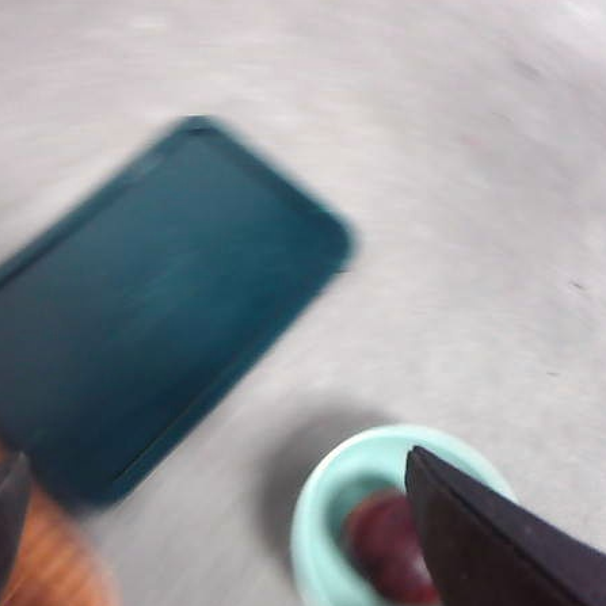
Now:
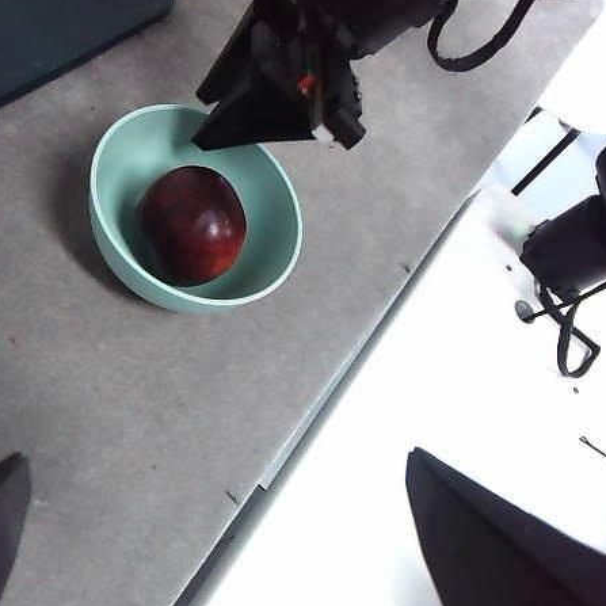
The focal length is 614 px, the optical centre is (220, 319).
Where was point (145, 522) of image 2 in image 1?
out of view
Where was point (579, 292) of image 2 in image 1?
out of view
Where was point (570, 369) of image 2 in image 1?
out of view
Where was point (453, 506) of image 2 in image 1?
on the gripper
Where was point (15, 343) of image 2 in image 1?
out of view
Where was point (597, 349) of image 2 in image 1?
out of view
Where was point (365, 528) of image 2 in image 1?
out of view
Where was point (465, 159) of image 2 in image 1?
out of view
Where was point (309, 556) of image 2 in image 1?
out of view
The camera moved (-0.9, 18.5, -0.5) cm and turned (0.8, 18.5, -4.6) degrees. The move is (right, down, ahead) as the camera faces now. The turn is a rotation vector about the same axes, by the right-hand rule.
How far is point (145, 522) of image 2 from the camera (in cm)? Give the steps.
Same point in image 1: out of view, so can't triangulate
Depth by eye ≈ 30.7 cm
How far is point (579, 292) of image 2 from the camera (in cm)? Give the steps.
Same point in image 1: out of view, so can't triangulate
Depth by eye ≈ 48.2 cm
